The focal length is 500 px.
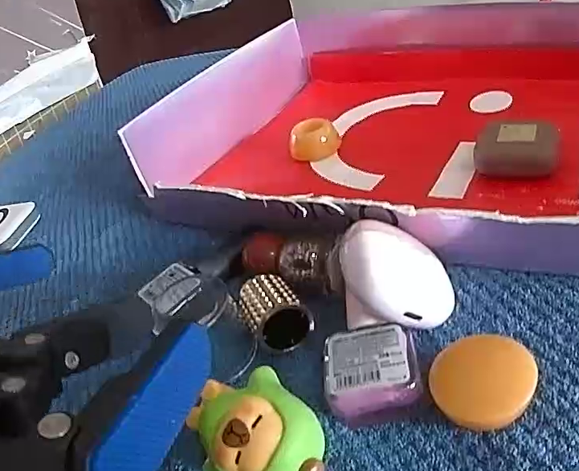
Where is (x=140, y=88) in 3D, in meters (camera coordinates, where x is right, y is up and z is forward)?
(-0.215, 0.196, 0.648)

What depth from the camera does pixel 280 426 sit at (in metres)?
0.15

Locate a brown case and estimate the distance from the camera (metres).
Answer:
[516, 148], 0.246 metres

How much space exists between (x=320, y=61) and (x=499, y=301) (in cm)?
31.2

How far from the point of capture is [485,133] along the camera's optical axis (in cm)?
26.8

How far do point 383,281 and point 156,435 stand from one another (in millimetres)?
111

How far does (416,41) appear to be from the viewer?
1.248 ft

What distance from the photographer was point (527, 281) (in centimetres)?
20.0

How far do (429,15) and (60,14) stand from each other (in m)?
0.76

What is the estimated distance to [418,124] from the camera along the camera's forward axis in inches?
13.47

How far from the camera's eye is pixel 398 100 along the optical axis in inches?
14.85

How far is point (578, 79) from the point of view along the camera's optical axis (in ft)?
1.02

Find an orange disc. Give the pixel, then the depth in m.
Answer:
(483, 380), 0.154 m

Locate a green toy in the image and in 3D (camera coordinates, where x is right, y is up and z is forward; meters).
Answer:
[259, 435], at (-0.012, -0.064, 0.150)

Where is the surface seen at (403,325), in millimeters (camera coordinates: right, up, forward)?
(43, -35, 187)

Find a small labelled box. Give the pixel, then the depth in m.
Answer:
(372,370), 0.171 m

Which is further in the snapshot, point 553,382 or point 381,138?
point 381,138

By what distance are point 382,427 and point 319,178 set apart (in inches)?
7.25

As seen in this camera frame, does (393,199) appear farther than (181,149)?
No

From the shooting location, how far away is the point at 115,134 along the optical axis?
519 millimetres

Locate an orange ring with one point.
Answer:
(314, 137)

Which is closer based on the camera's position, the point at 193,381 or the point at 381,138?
the point at 193,381

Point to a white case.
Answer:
(402, 274)
